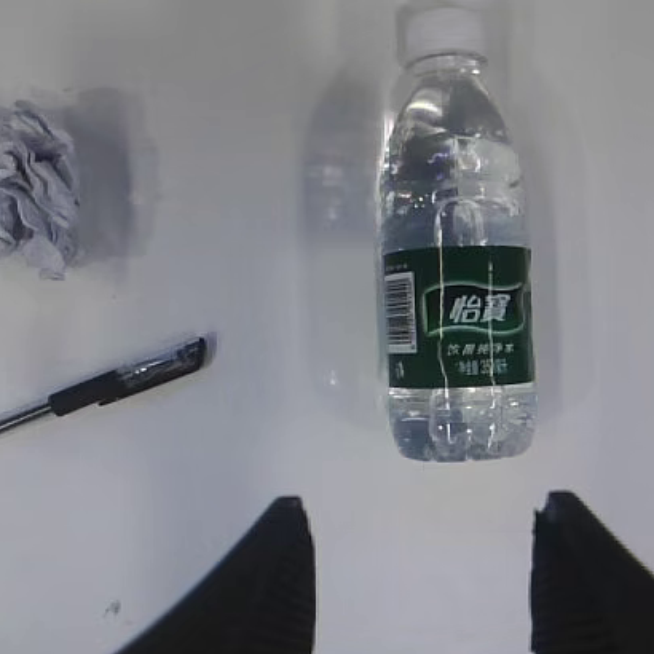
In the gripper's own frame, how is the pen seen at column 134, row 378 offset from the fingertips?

Move the gripper 12 cm to the left, 8 cm down and 21 cm forward.

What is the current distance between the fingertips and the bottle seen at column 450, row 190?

I estimate 20 cm.

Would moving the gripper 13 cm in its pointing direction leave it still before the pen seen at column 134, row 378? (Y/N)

Y

